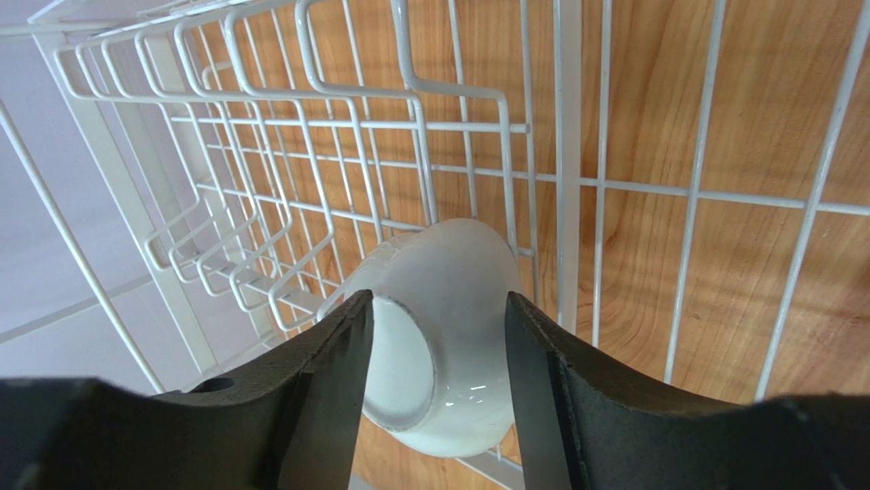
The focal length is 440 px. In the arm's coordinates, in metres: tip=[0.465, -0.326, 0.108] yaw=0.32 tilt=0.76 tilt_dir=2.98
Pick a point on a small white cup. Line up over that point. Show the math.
Small white cup: pixel (439, 274)
Where the gripper would land: (438, 305)
Error right in the picture ~ -0.002 m
Error up in the picture ~ 0.010 m
Picture right, in the arm's axes = (cos(yaw), sin(yaw)) = (cos(0.32), sin(0.32)) = (0.949, 0.315)
Picture up, in the arm's axes = (-sin(yaw), cos(yaw)) = (-0.315, 0.949)
Move = error right * picture right + error up * picture up = -0.002 * (0.949, 0.315) + 0.010 * (-0.315, 0.949) = (-0.005, 0.009) m
Goal = tip + move = (0.465, -0.326) + (-0.005, 0.009) = (0.460, -0.317) m
Distance to move = sqrt((-0.005)**2 + 0.009**2) = 0.010 m
Lined up already (within 0.02 m)? 0.010 < 0.02, so yes
